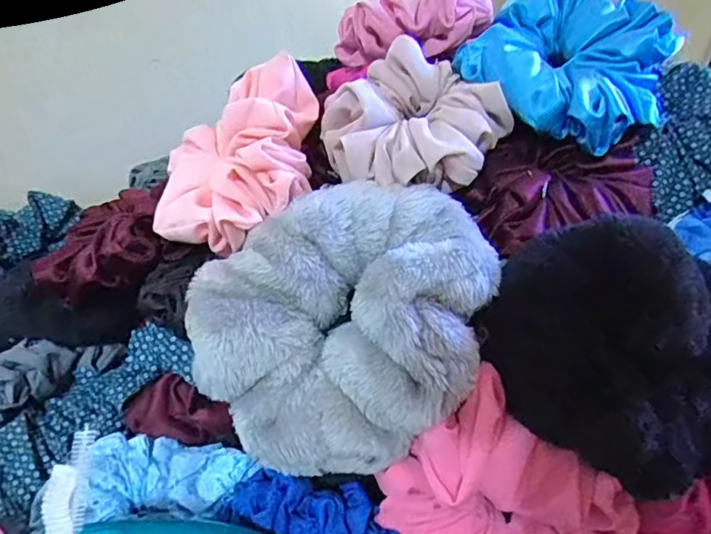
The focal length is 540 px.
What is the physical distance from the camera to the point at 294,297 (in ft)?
0.819

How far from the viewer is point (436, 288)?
0.765ft

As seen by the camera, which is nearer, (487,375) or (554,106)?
(487,375)

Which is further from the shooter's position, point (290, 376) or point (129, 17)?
point (129, 17)

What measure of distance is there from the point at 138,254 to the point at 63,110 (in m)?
0.425

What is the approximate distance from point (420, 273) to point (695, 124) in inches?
8.60

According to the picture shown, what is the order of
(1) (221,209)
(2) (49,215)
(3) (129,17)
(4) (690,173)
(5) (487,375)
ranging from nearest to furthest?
(5) (487,375) → (1) (221,209) → (4) (690,173) → (2) (49,215) → (3) (129,17)

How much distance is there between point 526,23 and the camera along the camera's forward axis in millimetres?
334

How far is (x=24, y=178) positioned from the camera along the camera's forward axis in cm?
63.5

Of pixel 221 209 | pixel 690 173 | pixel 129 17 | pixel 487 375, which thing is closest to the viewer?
pixel 487 375

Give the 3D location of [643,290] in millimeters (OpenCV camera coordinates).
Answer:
(125, 10, 236)

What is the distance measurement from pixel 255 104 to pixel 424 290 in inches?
5.34

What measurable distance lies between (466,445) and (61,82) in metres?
0.625

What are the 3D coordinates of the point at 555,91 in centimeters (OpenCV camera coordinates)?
(10.8, -9.5, 29.5)

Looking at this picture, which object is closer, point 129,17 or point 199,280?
point 199,280

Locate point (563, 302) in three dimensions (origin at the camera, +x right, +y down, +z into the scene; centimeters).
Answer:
(9.1, 1.6, 23.9)

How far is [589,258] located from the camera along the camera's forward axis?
24.1cm

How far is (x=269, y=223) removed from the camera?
0.879ft

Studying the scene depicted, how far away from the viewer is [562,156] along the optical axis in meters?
0.318

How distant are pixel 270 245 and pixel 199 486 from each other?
0.436ft

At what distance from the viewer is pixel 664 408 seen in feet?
0.765

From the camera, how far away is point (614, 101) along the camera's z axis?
0.967 ft
